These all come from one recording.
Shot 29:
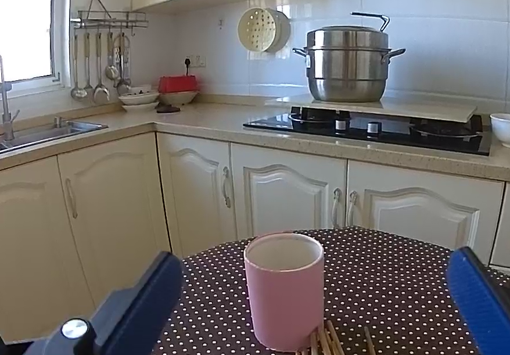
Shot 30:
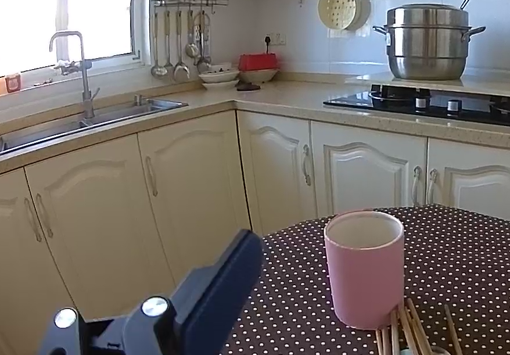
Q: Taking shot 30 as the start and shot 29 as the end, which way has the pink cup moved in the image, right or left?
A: left
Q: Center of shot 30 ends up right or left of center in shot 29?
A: left
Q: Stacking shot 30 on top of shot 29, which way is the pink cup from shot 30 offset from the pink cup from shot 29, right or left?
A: right
